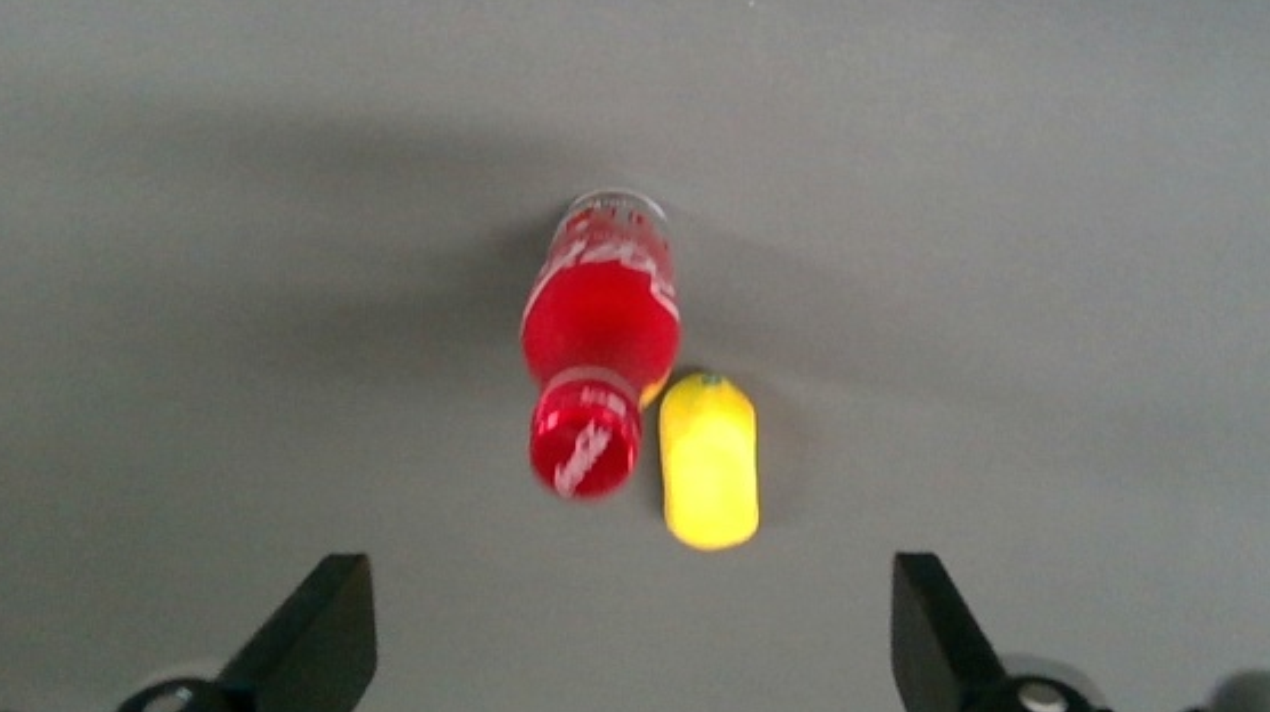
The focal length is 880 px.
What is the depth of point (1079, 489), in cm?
43.0
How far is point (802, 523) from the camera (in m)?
0.43
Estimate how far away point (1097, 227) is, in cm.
39.0
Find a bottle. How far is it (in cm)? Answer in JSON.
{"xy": [599, 329], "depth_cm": 25.8}
